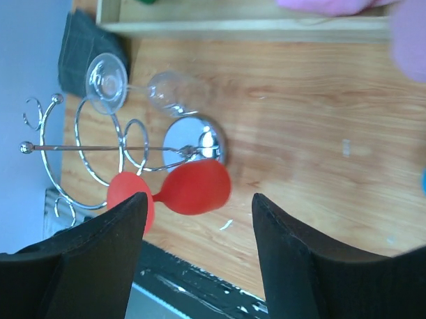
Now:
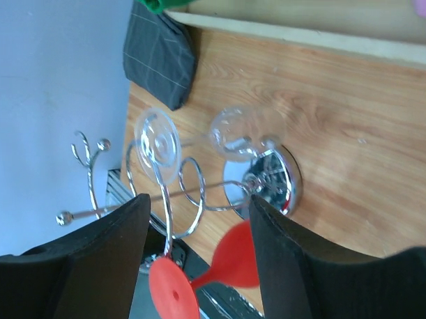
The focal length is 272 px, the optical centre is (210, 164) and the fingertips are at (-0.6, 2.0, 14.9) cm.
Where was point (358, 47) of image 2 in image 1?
[245, 25]
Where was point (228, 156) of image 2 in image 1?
[165, 112]
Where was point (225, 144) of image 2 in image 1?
[161, 100]
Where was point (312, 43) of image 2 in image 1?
[215, 29]
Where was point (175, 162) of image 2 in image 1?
[120, 98]
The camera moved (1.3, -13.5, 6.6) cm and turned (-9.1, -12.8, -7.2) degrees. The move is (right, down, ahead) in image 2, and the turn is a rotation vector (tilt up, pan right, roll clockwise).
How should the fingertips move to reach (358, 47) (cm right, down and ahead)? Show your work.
Match in image 1: (245, 25)
Lens distortion: small
Without the rotation = (245, 25) rotated by (9.1, 12.8, 7.2) degrees = (341, -36)
Disparity in y = -36 - 47 = -83 px
Pixels from centre = -36 - 164 = -200 px
Depth = (focal length * move down - pixels from centre * move ahead) / disparity = (272 * (-13.5) - (-200) * 6.6) / (-83) = (-3672 - (-1320)) / (-83) = -2352 / (-83) = 28.3 cm
Right of the camera: about 15.6 cm
Down from the camera: about -12.4 cm
Offset = (right, down, depth) - fingertips = (15.6, -12.4, 28.3) - (-0.6, 2.0, 14.9) = (16.2, -14.4, 13.4) cm
Between the fingers? no
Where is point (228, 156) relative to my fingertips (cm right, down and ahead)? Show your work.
Match in image 1: (165, 112)
Lens distortion: small
Without the rotation = (165, 112) rotated by (9.1, 12.8, 7.2) degrees = (235, 64)
Disparity in y = 64 - 156 = -92 px
Pixels from centre = 64 - 164 = -100 px
Depth = (focal length * move down - pixels from centre * move ahead) / disparity = (272 * (-13.5) - (-100) * 6.6) / (-92) = (-3672 - (-660)) / (-92) = -3012 / (-92) = 32.7 cm
Right of the camera = (x - centre x) * depth / focal length = (228 - 210) * 32.7 / 272 = 2.2 cm
Down from the camera = (y - centre y) * depth / focal length = (156 - 164) * 32.7 / 272 = -1.0 cm
Offset = (right, down, depth) - fingertips = (2.2, -1.0, 32.7) - (-0.6, 2.0, 14.9) = (2.8, -3.0, 17.8) cm
Between the fingers? no
